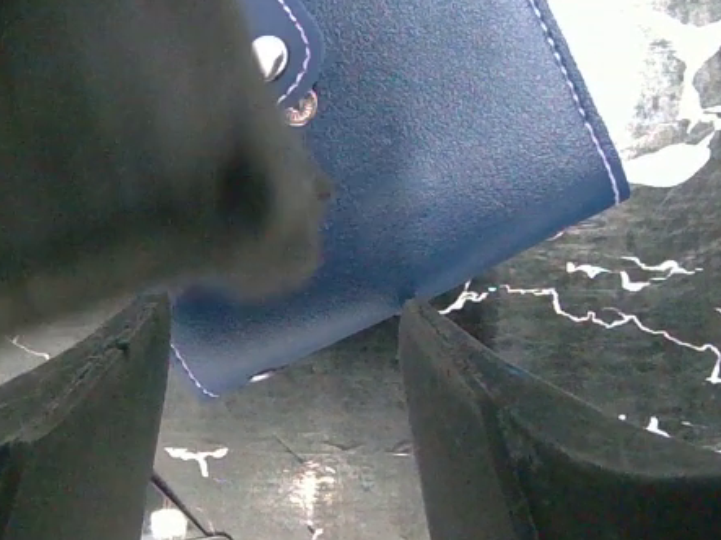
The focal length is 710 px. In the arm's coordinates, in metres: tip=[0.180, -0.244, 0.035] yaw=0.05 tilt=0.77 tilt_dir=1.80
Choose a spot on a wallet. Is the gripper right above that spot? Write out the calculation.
Wallet: pixel (412, 49)
Spot straight below the gripper: (285, 307)
Offset right in the picture ≈ 0.027 m
Offset up in the picture ≈ 0.055 m
Picture right, in the arm's axes = (cos(yaw), sin(yaw)) = (cos(0.05), sin(0.05)) = (0.999, 0.050)
Picture up, in the arm's axes = (-sin(yaw), cos(yaw)) = (-0.050, 0.999)
Move = offset right × picture right + offset up × picture up = 0.027 × (0.999, 0.050) + 0.055 × (-0.050, 0.999) = (0.024, 0.056) m
Target = tip + move = (0.180, -0.244) + (0.024, 0.056) = (0.204, -0.188) m
Distance to move = √(0.024² + 0.056²) = 0.061 m
Lined up (within 0.02 m)? 0.061 ≥ 0.02, so no
